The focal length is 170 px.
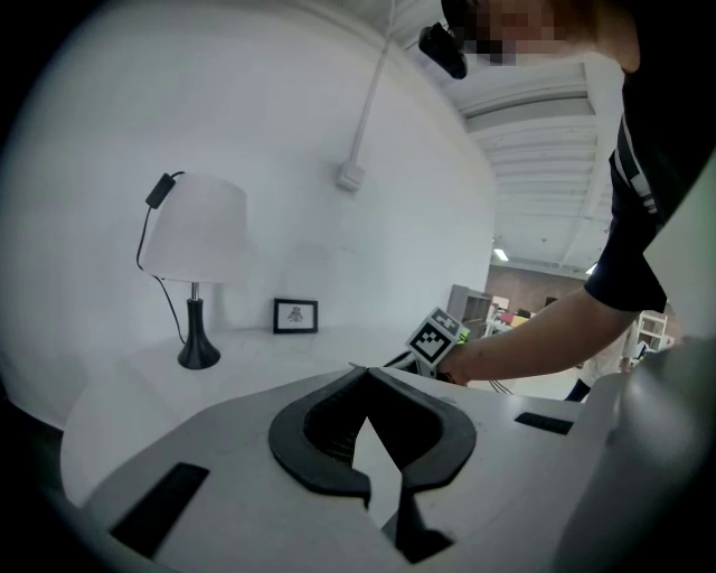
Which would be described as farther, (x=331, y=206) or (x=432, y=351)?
(x=331, y=206)

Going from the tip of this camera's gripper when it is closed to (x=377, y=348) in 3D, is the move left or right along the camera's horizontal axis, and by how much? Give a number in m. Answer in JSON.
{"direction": "right", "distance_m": 0.043}

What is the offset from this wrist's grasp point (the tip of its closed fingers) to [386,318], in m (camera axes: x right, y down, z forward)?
(0.111, 0.115, 0.718)

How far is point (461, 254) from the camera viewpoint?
3.951ft

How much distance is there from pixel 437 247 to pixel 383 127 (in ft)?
2.385

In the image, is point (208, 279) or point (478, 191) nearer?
point (208, 279)

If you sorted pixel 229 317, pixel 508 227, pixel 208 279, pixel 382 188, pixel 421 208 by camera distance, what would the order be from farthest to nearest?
pixel 508 227
pixel 421 208
pixel 382 188
pixel 229 317
pixel 208 279

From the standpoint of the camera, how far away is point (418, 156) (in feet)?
2.533

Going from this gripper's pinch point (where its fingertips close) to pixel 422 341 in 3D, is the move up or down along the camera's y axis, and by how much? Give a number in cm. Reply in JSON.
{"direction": "down", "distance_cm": 4.2}

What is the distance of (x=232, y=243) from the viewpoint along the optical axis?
24.3 cm

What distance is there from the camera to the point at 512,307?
4.035 meters

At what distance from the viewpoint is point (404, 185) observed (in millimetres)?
748

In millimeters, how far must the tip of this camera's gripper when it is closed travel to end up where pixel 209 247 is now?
283

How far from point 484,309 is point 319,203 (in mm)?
1731

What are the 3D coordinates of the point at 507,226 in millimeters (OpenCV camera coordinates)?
(2954, -1186, 2750)

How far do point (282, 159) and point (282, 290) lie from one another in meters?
0.429

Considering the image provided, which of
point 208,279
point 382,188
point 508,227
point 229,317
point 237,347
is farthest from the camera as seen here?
point 508,227

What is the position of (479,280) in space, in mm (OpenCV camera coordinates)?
(1207, -44, 1557)

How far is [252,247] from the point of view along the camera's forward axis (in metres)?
0.453

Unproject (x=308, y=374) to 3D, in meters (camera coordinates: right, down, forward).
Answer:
(-0.123, 0.204, 0.350)

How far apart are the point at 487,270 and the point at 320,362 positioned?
6.626ft

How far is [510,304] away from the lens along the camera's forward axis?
13.421 ft

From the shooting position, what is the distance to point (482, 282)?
1.631 meters

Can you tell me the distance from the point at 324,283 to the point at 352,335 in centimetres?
21.9

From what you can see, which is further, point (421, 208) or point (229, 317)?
point (421, 208)

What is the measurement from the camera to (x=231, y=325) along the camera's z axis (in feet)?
1.462

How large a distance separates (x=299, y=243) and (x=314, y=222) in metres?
0.091
